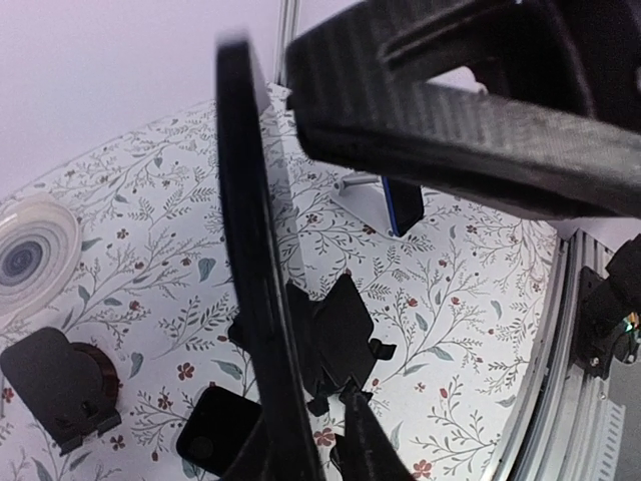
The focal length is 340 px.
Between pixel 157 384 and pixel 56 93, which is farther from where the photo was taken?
pixel 56 93

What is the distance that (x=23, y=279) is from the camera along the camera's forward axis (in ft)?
0.96

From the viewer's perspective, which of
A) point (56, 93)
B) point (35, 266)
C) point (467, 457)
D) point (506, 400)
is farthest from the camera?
point (56, 93)

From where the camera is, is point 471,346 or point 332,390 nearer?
point 332,390

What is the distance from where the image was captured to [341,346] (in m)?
0.25

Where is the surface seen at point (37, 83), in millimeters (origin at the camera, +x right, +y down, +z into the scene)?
(-414, -225, 352)

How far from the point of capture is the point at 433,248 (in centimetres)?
43.1

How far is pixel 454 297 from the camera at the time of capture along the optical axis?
37.7cm

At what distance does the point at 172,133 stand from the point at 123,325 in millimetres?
373

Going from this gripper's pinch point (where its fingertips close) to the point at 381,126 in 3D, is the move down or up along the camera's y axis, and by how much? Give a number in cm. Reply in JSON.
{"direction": "up", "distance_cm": 6.6}

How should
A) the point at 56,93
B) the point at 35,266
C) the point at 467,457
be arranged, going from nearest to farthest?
the point at 467,457, the point at 35,266, the point at 56,93

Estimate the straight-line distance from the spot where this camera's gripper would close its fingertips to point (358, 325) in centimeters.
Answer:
18.3

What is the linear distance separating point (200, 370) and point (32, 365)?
15.0 cm

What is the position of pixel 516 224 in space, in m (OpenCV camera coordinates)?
(0.325, -0.018, 0.495)

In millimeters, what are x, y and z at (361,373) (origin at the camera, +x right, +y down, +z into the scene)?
(37, 116, 272)

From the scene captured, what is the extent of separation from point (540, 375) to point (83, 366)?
0.45 metres

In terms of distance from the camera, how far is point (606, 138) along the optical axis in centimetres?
3.7

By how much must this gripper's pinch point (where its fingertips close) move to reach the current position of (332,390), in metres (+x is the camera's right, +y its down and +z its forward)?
(0.011, 0.072, 0.162)

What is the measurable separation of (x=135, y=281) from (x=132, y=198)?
144 mm

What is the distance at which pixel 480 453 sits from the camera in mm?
249

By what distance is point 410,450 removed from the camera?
0.823 ft

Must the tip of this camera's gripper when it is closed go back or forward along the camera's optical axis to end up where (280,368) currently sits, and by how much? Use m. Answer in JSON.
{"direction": "back", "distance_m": 0.037}

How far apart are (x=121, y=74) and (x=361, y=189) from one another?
443 mm

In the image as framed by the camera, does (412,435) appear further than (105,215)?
No

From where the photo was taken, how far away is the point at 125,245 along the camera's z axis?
0.37 m

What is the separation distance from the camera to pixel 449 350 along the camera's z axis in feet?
1.07

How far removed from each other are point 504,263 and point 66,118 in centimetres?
70.3
